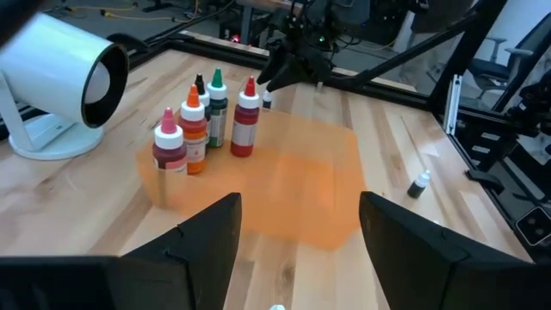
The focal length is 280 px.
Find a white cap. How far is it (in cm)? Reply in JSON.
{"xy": [169, 141], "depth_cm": 27.3}
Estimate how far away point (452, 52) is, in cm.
69.8
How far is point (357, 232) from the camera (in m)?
0.352
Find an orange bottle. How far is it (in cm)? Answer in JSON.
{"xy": [192, 121], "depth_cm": 32.7}
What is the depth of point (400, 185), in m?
0.453
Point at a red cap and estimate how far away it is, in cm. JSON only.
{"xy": [167, 123], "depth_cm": 27.0}
